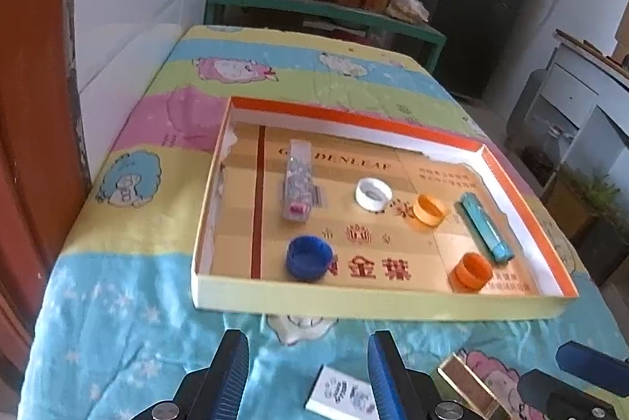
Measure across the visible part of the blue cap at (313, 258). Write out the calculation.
True size: about 3.2 cm
Opposite edges: (286, 256), (333, 261)
Size in pixels = sqrt((333 - 286)^2 + (261 - 256)^2) = 47 px
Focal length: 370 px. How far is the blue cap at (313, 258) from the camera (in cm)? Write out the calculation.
Distance = focal length * true size / size in pixels = 370 * 3.2 / 47 = 25.2 cm
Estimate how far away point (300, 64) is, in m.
0.546
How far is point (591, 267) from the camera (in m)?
1.120
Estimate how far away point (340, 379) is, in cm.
19.4
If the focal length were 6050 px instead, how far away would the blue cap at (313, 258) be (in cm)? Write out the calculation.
Distance = focal length * true size / size in pixels = 6050 * 3.2 / 47 = 411.9 cm
